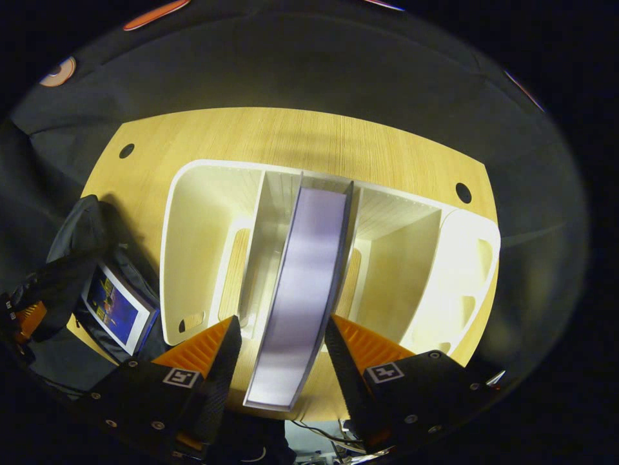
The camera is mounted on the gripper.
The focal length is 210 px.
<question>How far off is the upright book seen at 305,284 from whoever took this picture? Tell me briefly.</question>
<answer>The distance between the lens and the upright book seen at 305,284 is 0.104 m.</answer>
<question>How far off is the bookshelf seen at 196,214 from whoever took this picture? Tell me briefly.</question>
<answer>The distance between the lens and the bookshelf seen at 196,214 is 0.210 m.</answer>
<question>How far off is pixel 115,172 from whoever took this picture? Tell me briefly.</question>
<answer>The distance between the lens and pixel 115,172 is 0.348 m.</answer>
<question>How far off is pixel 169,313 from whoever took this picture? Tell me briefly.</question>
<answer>The distance between the lens and pixel 169,313 is 0.179 m.</answer>
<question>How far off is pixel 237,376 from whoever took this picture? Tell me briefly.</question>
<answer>The distance between the lens and pixel 237,376 is 0.273 m.</answer>
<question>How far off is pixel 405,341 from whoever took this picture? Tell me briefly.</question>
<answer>The distance between the lens and pixel 405,341 is 0.164 m.</answer>
